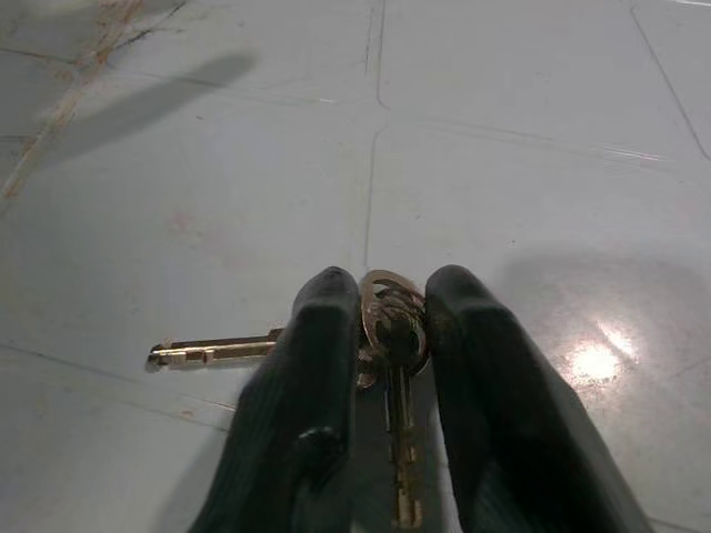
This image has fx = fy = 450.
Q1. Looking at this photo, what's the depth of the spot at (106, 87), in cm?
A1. 16.7 cm

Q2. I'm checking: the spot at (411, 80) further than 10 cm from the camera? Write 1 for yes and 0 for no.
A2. 1

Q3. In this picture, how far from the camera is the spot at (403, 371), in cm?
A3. 10.2 cm

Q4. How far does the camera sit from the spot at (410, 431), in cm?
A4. 9.4 cm

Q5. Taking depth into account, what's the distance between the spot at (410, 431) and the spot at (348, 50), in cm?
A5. 14.5 cm

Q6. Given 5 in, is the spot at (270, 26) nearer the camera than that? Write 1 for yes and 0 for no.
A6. 0

